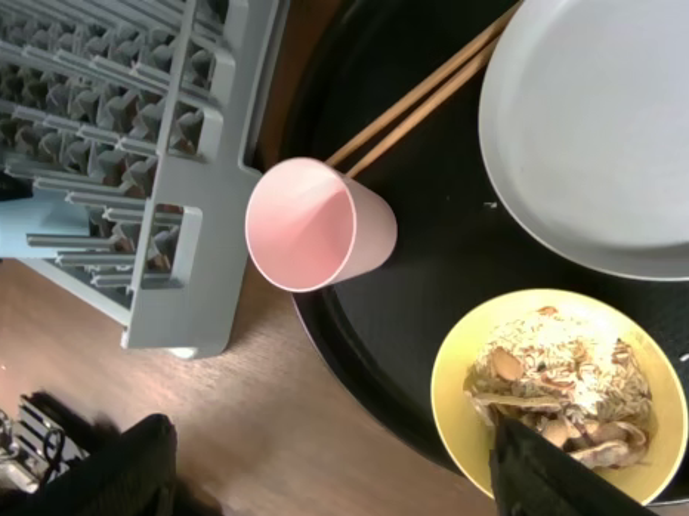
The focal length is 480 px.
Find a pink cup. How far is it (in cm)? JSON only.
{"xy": [311, 229], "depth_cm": 31.6}
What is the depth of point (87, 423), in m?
0.531
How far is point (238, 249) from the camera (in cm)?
39.8
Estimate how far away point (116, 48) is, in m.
0.462
